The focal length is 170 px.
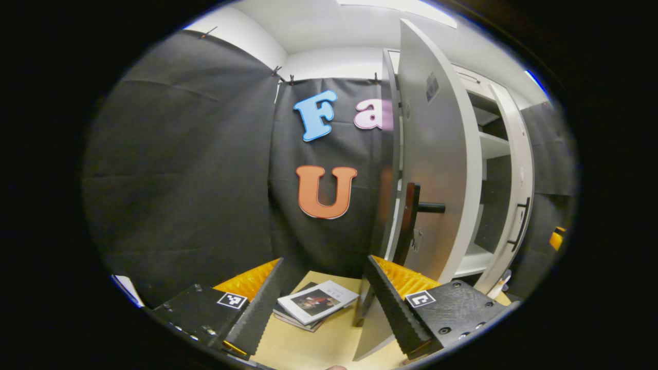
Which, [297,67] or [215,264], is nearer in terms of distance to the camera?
[215,264]

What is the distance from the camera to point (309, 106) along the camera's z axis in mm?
856

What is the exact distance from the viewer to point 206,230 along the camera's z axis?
0.532 meters

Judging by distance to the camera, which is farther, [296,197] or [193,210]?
[296,197]

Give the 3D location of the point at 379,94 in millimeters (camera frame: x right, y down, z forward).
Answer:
(308, -646, 807)

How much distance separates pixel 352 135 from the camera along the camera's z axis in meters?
0.838

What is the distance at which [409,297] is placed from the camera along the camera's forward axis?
0.062m

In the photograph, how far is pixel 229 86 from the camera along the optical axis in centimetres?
52.4

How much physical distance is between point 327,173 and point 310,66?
901 mm

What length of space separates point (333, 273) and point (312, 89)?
1.300 metres

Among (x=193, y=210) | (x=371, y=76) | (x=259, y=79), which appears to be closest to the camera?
(x=193, y=210)

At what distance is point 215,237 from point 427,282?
766 mm

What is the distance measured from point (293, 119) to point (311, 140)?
0.627 ft

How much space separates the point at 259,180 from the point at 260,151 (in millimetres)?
167

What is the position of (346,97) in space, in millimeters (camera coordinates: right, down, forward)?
(109, -606, 830)

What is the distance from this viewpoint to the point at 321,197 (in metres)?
0.885

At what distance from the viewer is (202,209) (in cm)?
52.3

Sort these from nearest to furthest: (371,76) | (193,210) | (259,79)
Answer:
(193,210) → (259,79) → (371,76)

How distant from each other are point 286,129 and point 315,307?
3.278ft

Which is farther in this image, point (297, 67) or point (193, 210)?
point (297, 67)

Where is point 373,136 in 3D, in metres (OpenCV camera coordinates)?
(0.242, -0.313, 0.817)

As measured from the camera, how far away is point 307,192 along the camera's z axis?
0.889 meters

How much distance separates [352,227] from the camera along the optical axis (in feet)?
2.852
